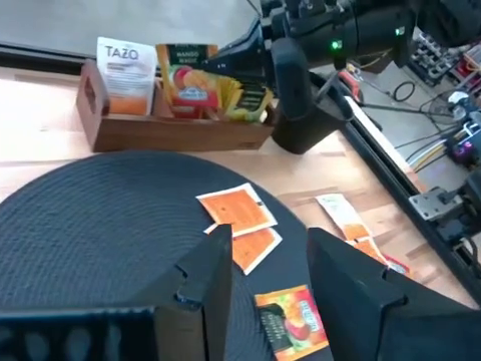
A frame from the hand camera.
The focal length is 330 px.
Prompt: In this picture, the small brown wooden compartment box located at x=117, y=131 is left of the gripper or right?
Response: left

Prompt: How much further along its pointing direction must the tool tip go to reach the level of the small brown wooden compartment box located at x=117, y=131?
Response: Close to 24.5 centimetres.

